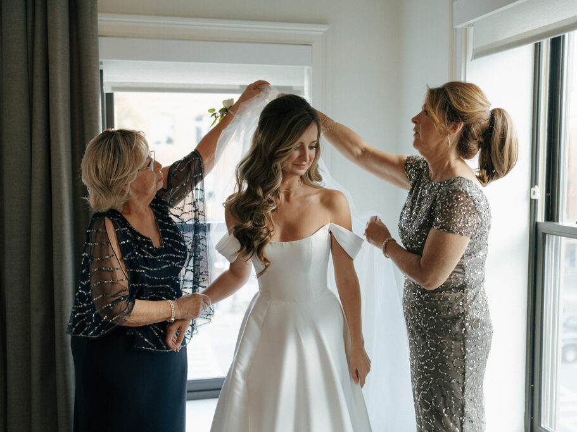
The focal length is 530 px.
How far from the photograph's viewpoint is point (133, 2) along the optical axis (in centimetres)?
258

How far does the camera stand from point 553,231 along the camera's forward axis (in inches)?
92.2

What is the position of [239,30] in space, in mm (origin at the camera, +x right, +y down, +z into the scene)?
(-251, -945, 2680)

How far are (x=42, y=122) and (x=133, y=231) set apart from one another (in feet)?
3.52

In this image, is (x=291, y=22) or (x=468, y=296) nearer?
(x=468, y=296)

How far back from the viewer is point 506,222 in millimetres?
2413

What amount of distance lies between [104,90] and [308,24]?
1.10m

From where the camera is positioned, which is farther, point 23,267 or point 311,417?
point 23,267

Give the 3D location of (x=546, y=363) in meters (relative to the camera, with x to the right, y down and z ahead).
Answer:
(1.20, 0.68, 2.44)

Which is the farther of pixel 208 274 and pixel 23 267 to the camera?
pixel 23 267

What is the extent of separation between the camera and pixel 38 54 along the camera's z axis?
7.96ft

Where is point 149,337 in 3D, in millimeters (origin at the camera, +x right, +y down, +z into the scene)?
(-470, 412, 1790)

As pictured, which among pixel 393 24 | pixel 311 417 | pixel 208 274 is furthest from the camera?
pixel 393 24

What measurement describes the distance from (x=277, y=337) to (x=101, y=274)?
0.60 meters

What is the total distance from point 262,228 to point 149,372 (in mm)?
625

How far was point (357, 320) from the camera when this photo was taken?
5.96ft

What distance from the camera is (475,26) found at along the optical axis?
2242 millimetres

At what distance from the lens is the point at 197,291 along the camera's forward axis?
6.53ft

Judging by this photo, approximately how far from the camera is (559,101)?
2325mm

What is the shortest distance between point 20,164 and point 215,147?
1088 mm

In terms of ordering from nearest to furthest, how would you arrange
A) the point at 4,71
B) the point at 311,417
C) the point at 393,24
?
the point at 311,417
the point at 4,71
the point at 393,24

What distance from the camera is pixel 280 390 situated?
1690mm

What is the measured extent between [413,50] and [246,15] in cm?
89
